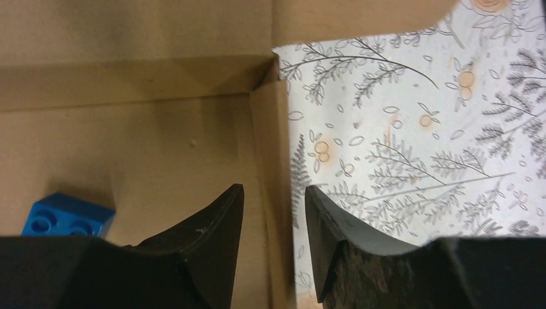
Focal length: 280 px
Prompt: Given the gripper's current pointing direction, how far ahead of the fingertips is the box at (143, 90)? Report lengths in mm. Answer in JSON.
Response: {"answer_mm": 28}

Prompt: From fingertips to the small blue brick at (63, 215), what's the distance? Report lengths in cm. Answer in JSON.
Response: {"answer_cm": 10.4}

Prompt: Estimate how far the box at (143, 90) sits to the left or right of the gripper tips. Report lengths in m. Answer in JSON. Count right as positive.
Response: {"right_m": -0.063}

